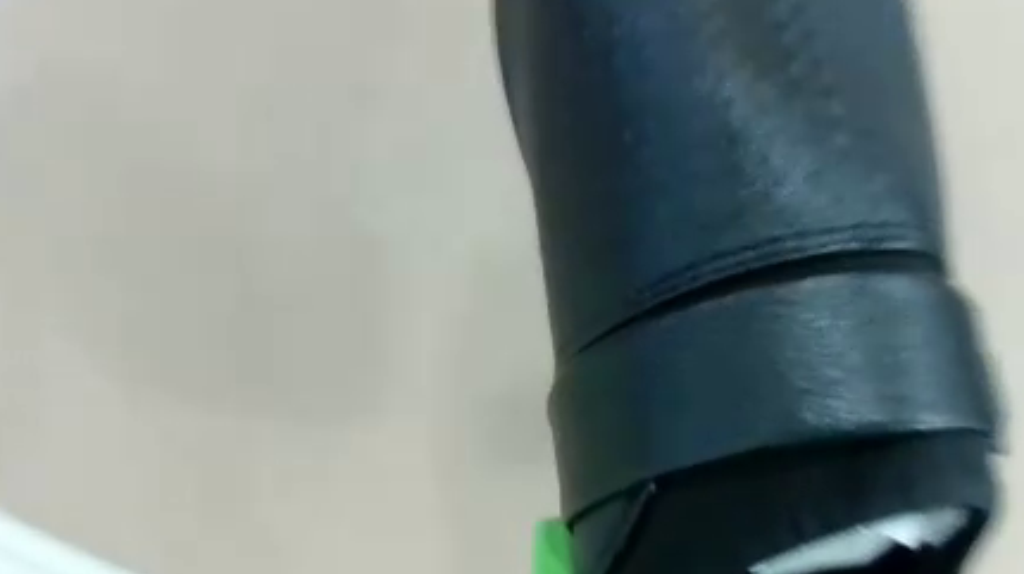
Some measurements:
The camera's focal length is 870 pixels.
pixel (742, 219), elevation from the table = 21.5 centimetres
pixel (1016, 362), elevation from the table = 0.0 centimetres
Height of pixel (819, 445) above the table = 22.8 centimetres
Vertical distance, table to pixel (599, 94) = 19.9 centimetres
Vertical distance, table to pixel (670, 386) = 21.9 centimetres
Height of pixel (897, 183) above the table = 21.1 centimetres
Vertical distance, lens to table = 32.3 centimetres
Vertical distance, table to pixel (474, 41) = 0.0 centimetres
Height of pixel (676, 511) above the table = 22.4 centimetres
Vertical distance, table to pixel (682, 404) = 22.1 centimetres
